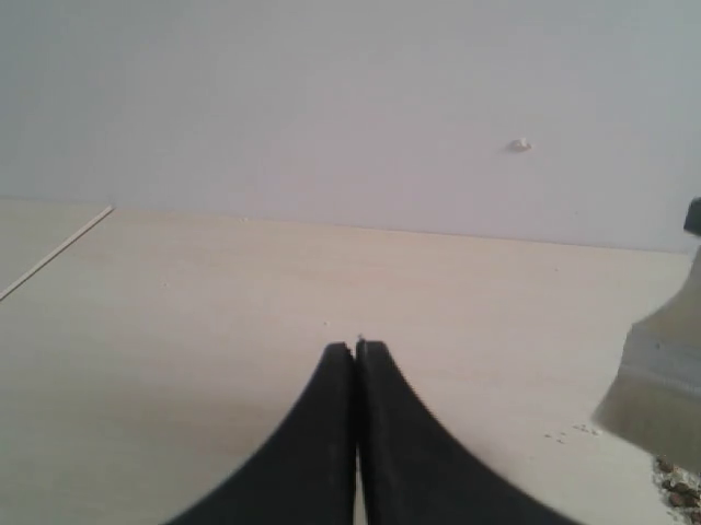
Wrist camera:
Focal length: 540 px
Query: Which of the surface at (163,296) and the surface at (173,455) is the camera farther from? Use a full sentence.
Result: Comparing how far the surface at (163,296) and the surface at (173,455) are from the camera, the farther is the surface at (163,296).
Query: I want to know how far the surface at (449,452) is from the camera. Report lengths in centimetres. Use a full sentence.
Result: The surface at (449,452) sits 7.4cm from the camera.
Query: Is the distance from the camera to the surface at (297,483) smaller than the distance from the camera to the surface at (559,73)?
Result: Yes.
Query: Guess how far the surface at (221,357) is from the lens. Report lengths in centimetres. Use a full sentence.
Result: From the lens, the surface at (221,357) is about 46.1cm away.
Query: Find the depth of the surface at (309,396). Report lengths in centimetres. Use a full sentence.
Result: The surface at (309,396) lies at roughly 9.1cm from the camera.
